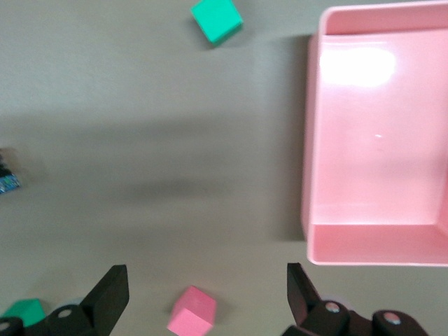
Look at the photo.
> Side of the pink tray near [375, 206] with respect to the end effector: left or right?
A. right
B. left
A
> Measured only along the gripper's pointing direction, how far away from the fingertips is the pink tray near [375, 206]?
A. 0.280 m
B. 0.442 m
A
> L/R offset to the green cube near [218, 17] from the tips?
Right: 0.004 m.
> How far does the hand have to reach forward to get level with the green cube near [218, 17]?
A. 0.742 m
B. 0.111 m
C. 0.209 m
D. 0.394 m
C
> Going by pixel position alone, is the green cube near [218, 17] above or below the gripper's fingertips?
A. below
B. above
B
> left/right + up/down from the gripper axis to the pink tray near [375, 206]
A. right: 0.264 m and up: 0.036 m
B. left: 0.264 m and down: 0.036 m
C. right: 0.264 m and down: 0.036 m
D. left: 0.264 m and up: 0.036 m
C
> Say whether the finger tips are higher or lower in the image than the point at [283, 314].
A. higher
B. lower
A
